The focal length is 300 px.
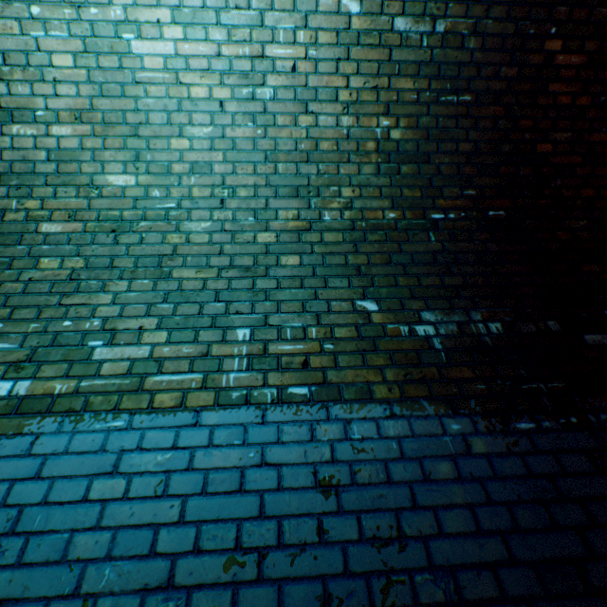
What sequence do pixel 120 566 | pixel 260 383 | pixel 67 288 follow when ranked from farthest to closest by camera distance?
pixel 67 288 > pixel 260 383 > pixel 120 566

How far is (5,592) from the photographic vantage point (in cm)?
104

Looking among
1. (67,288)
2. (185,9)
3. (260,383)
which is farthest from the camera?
(185,9)

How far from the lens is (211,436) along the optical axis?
139 centimetres

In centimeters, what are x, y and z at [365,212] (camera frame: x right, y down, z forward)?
(46, -67, 224)

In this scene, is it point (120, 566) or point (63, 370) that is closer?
point (120, 566)

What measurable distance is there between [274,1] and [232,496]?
119 inches

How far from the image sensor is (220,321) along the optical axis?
1794 mm

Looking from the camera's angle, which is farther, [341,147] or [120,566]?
[341,147]

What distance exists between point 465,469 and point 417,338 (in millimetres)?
689

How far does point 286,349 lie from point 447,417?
0.88 meters

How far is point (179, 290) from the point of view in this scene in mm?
1912

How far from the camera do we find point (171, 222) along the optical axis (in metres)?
2.13

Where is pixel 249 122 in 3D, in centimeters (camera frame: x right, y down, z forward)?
(-40, -135, 227)

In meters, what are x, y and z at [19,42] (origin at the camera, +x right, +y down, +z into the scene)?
(-1.96, -1.80, 2.09)

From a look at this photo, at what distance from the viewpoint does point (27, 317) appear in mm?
1765

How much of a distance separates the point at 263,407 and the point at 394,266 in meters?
1.27

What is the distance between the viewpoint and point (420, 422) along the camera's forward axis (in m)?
1.46

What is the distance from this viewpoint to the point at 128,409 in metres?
1.46

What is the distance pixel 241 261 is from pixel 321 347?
817 millimetres

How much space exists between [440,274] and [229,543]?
6.15 feet

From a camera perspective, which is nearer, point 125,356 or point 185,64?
point 125,356

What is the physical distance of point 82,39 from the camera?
2111mm
